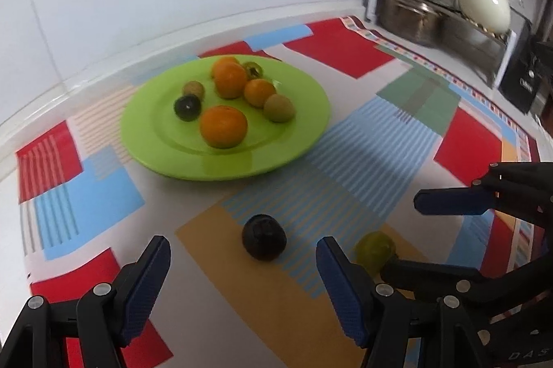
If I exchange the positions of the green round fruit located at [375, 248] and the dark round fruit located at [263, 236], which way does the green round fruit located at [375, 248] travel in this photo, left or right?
Left.
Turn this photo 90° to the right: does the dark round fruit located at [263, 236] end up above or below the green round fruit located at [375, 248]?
Above.
